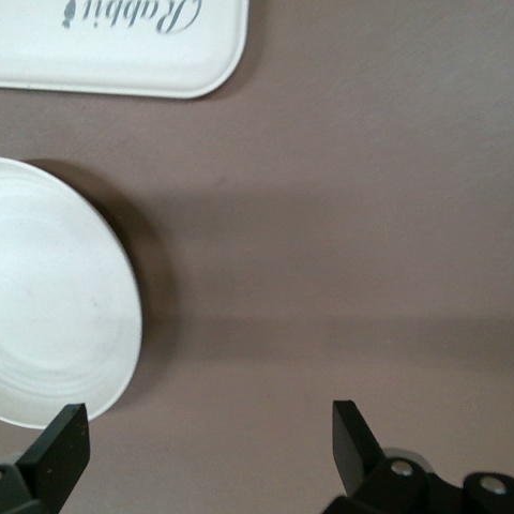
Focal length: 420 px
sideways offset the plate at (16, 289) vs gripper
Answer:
About 15.2 cm to the left.
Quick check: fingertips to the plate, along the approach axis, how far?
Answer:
Something like 14.5 cm.
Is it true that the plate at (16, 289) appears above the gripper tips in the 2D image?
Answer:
Yes.
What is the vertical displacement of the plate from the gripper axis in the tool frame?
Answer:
Target offset 2.0 cm up.
